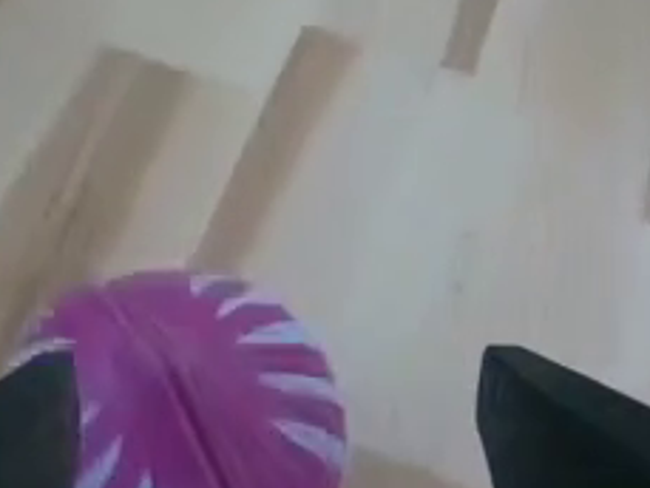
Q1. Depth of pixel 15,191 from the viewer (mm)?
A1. 194

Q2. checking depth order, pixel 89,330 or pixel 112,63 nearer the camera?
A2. pixel 89,330

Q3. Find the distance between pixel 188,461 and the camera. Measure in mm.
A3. 126

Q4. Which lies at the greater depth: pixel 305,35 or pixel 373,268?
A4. pixel 305,35

